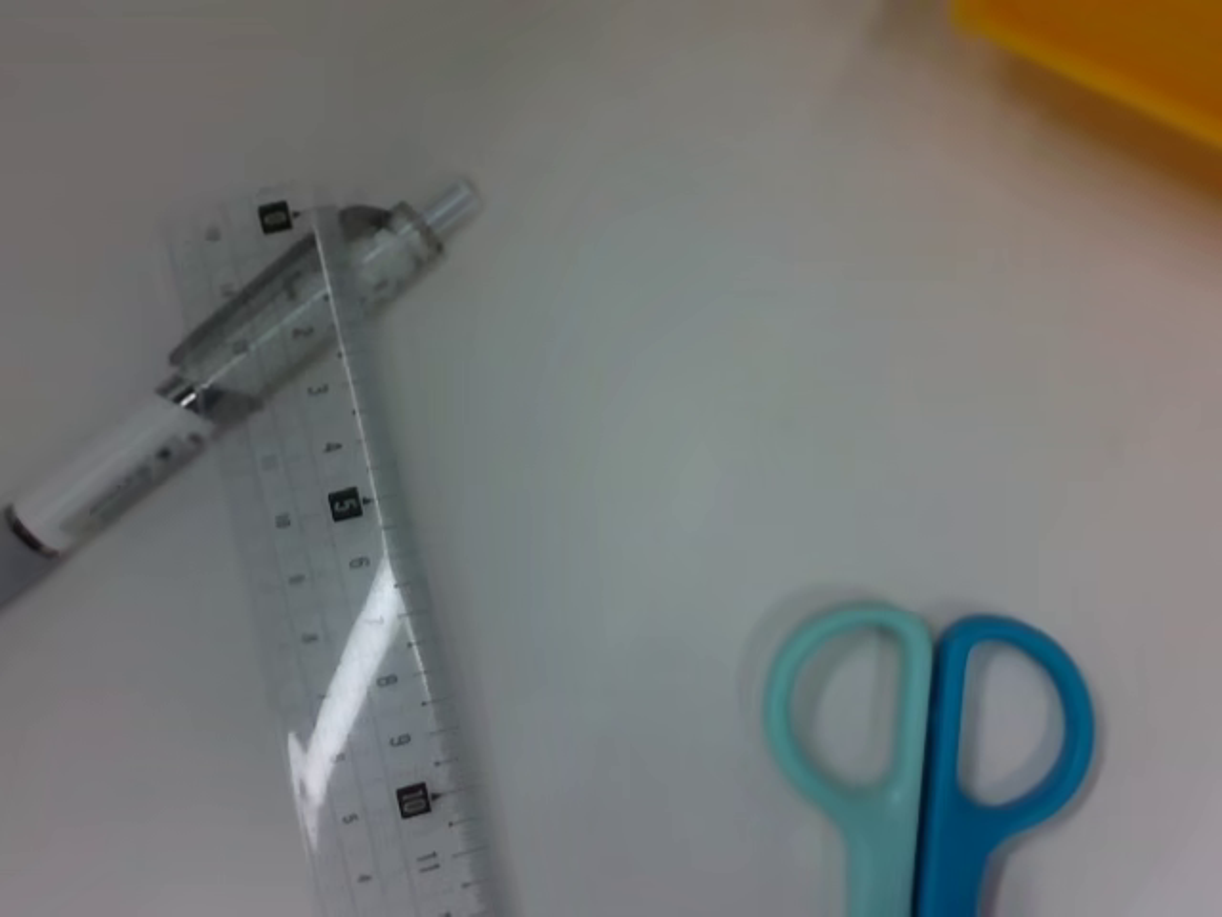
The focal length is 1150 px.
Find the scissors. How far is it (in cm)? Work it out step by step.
Position in the image: (913, 830)
Edge pixels: (776, 759), (1091, 759)
Apparent span = 1091 - 776 = 315 px
Physical span ≈ 5.0 cm
Distance = focal length · physical span / apparent span = 1150 · 5.0 / 315 = 18.3 cm
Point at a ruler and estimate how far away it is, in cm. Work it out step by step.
Position in the image: (350, 648)
Edge pixels: (249, 582), (415, 544)
Apparent span = √((415 - 249)² + (582 - 544)²) = 170 px
Physical span ≈ 2.9 cm
Distance = focal length · physical span / apparent span = 1150 · 2.9 / 170 = 19.6 cm
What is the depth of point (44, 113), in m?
0.21
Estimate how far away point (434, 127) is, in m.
0.21
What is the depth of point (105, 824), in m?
0.19
